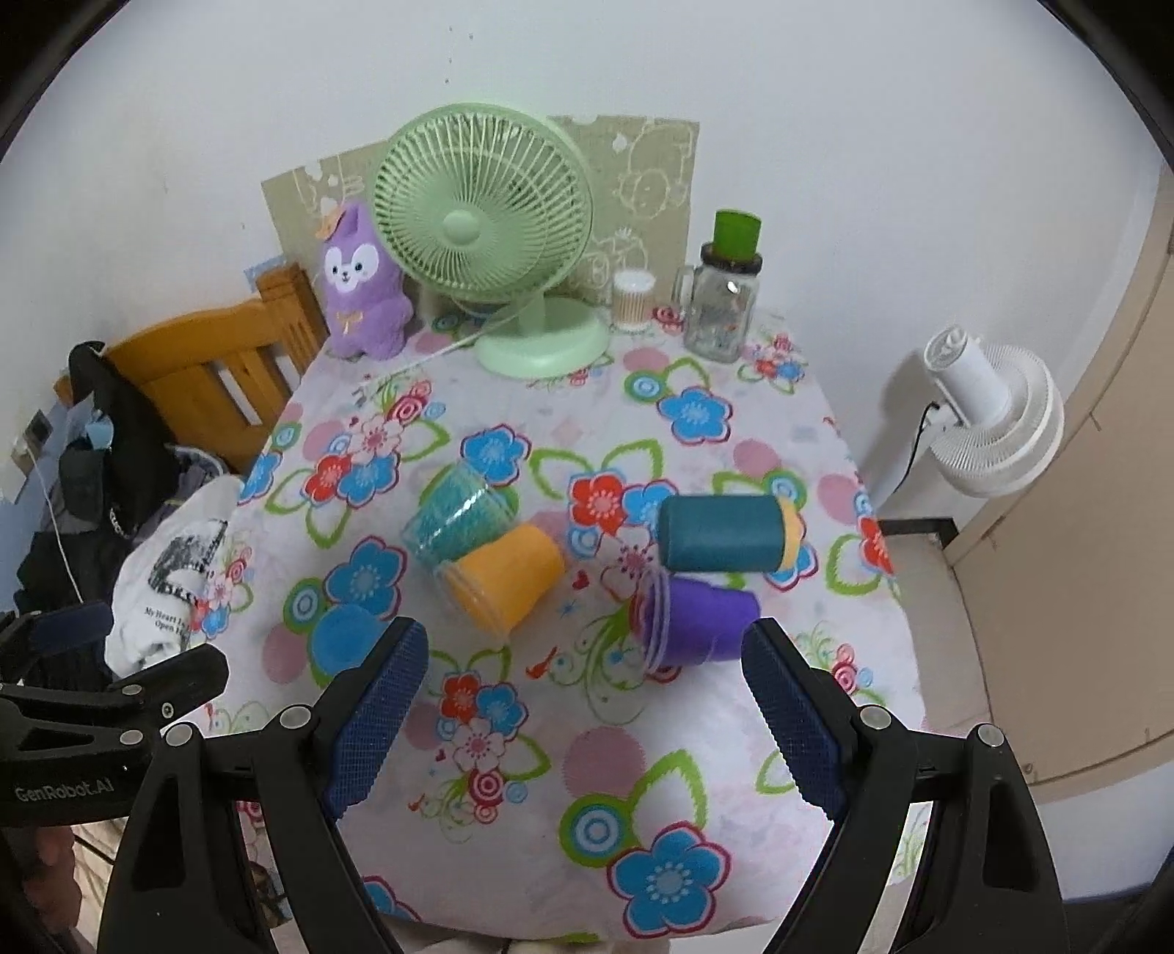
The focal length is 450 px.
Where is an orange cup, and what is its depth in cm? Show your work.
Pixel: (499, 581)
Endpoints: (479, 547), (536, 604)
Apparent size = √((536 − 479)² + (604 − 547)²) = 81 px
Physical size ≈ 5.8 cm
Depth = focal length × physical size ÷ apparent size = 450 × 5.8 ÷ 81 = 32.2 cm
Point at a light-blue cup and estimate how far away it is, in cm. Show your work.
Pixel: (462, 514)
Endpoints: (416, 559), (490, 487)
Apparent size = √((490 − 416)² + (559 − 487)²) = 103 px
Physical size ≈ 8.2 cm
Depth = focal length × physical size ÷ apparent size = 450 × 8.2 ÷ 103 = 35.8 cm
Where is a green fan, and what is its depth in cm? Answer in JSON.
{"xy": [483, 194], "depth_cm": 29.9}
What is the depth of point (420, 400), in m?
0.509
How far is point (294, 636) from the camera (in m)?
0.339
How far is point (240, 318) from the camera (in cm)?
53.5
